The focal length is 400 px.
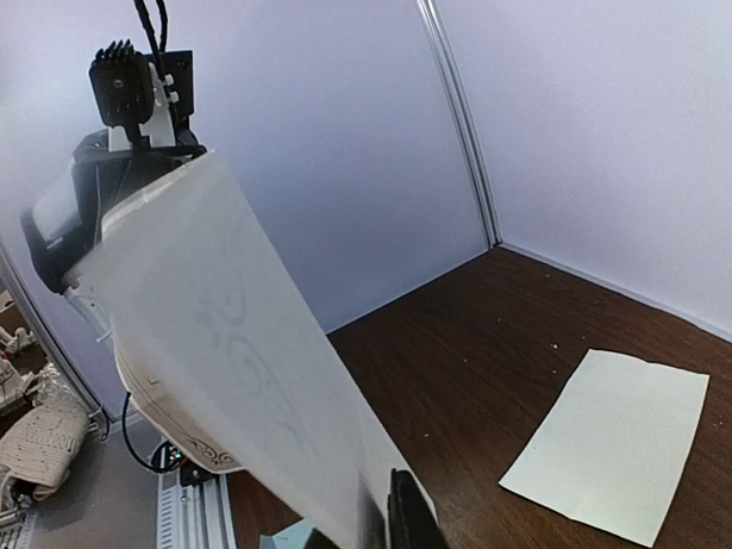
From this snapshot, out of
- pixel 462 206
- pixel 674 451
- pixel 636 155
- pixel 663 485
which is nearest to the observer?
pixel 663 485

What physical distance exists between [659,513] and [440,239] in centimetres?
73.6

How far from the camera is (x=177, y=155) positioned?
245mm

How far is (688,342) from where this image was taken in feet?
1.461

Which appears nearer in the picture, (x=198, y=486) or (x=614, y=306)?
(x=198, y=486)

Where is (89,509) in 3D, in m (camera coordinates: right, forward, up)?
(-0.487, 0.511, -0.413)

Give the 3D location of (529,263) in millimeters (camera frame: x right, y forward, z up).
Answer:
(339, 794, 22)

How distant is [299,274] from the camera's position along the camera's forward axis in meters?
0.822

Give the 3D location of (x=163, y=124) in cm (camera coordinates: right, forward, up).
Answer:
(-15.9, 27.4, 11.7)

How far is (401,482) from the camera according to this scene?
8.2cm

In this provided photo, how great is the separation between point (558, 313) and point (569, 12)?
0.488m

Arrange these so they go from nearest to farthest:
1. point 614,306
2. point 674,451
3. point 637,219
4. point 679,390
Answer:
point 674,451, point 679,390, point 637,219, point 614,306

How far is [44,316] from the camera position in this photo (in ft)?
2.107

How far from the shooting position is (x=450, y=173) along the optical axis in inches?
35.09

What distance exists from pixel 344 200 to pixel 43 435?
2.692 feet

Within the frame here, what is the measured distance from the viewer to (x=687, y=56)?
33.9cm

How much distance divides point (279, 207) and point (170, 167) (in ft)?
1.752

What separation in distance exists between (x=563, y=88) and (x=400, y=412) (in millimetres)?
575

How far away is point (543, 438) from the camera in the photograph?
423mm

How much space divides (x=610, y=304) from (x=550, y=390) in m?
0.215

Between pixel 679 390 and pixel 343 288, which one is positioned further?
pixel 343 288

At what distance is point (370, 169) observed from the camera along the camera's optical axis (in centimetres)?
81.8

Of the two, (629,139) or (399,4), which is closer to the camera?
(629,139)
